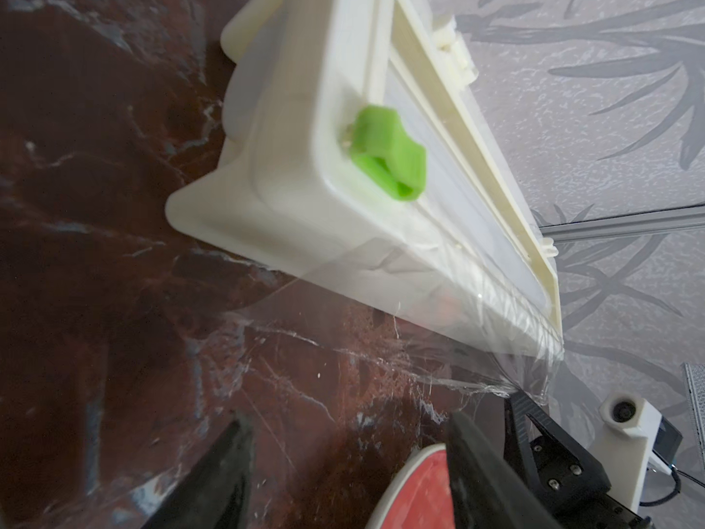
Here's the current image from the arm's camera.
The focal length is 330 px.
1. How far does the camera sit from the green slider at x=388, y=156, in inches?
2.6 inches or so.
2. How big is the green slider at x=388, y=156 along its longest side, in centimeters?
Estimated 2.1 centimeters.
